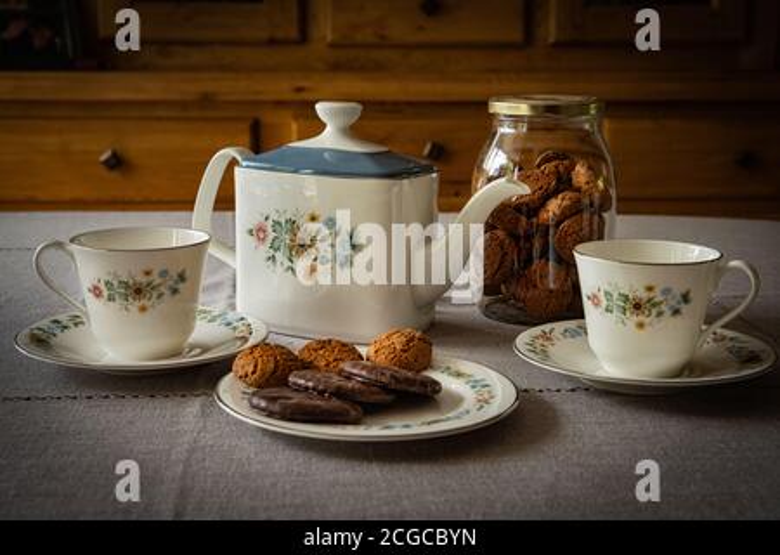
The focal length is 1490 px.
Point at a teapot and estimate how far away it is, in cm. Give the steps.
Pixel: (321, 203)
Opposite edges: (193, 221), (526, 189)
Size in the image = sqrt((526 - 193)^2 + (221 - 189)^2) = 335 px
Actual size: about 21.8 cm
Depth = focal length * actual size / size in the image = 1490 * 21.8 / 335 = 97.0 cm
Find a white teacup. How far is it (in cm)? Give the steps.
Pixel: (650, 302)
Opposite edges: (586, 318), (758, 278)
Size in the image = sqrt((758 - 586)^2 + (318 - 278)^2) = 177 px
Actual size: about 10.0 cm
Depth = focal length * actual size / size in the image = 1490 * 10.0 / 177 = 84.2 cm
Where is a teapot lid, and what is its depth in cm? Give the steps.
Pixel: (338, 151)
Opposite edges: (245, 158), (435, 169)
Size in the image = sqrt((435 - 245)^2 + (169 - 158)^2) = 190 px
Actual size: about 12.5 cm
Depth = focal length * actual size / size in the image = 1490 * 12.5 / 190 = 98.0 cm
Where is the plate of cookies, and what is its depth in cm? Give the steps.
Pixel: (364, 389)
Opposite edges: (219, 385), (517, 392)
Size in the image = sqrt((517 - 219)^2 + (392 - 385)^2) = 298 px
Actual size: about 15.9 cm
Depth = focal length * actual size / size in the image = 1490 * 15.9 / 298 = 79.5 cm
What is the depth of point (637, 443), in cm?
77.0
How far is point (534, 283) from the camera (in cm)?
99.5
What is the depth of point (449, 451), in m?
0.757
